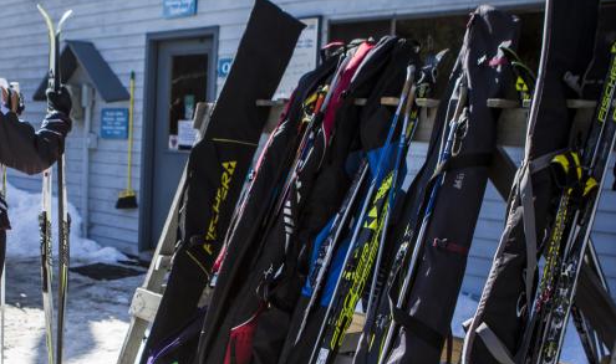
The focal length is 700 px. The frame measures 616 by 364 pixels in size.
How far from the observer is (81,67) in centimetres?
851

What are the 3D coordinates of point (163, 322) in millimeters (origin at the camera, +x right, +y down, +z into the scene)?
(-749, 732, 3579)

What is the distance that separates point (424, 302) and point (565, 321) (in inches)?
19.1

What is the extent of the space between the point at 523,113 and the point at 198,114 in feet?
5.73

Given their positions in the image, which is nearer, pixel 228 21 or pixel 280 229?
pixel 280 229

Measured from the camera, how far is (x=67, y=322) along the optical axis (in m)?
5.26

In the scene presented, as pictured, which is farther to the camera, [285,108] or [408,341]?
[285,108]

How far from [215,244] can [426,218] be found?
1221 millimetres

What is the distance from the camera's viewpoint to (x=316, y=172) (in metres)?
3.36

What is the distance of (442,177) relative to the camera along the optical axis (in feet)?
9.91

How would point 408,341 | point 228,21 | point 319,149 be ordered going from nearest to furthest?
point 408,341 → point 319,149 → point 228,21

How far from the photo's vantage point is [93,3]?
8760 millimetres

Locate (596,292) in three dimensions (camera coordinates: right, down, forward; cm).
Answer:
(121, 48, 322)

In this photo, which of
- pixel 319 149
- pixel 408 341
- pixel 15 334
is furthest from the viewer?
pixel 15 334

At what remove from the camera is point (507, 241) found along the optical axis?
272 centimetres

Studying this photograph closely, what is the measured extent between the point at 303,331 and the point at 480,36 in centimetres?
149

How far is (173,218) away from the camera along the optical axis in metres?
3.93

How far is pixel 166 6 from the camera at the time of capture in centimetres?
796

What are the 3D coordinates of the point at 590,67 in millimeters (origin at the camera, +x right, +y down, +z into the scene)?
(1086, -445, 2980)

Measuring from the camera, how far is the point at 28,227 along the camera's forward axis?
8.45 meters

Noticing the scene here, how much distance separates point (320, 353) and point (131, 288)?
388cm

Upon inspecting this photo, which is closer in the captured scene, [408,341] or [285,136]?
[408,341]

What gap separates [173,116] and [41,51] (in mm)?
2801
